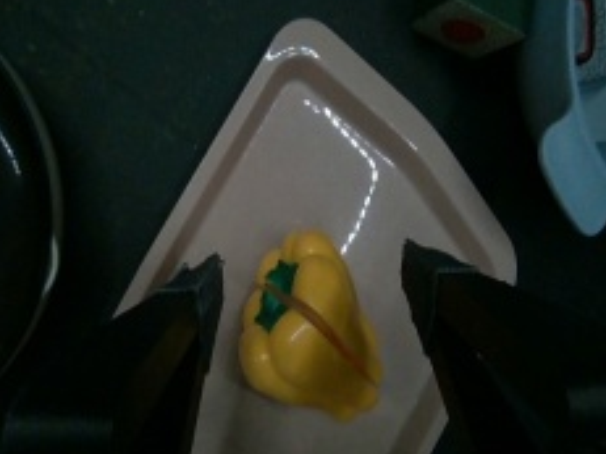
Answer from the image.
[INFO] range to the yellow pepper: 6 inches
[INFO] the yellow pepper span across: 2 inches
